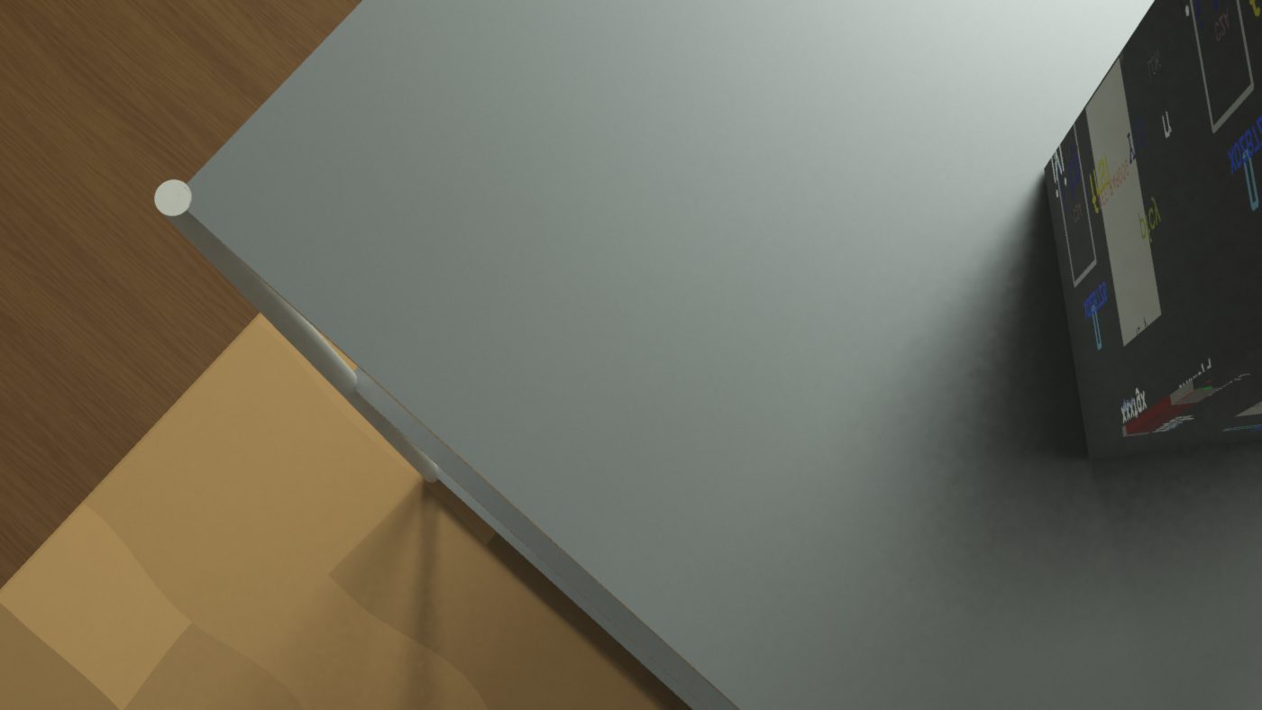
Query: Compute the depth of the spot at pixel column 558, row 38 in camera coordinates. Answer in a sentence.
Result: I'd estimate 46.1 cm.
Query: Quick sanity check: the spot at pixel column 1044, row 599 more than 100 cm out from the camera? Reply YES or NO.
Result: NO.
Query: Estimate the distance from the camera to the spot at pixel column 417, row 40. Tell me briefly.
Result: Around 46.2 cm.
